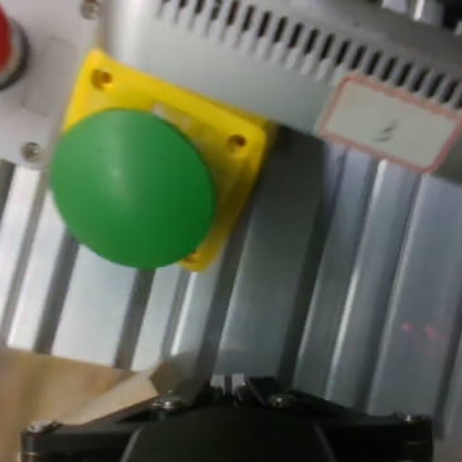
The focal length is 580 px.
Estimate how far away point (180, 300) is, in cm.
29.1
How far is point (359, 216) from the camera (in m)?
0.295
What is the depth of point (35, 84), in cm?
28.2
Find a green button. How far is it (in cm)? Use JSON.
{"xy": [132, 185], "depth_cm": 19.7}
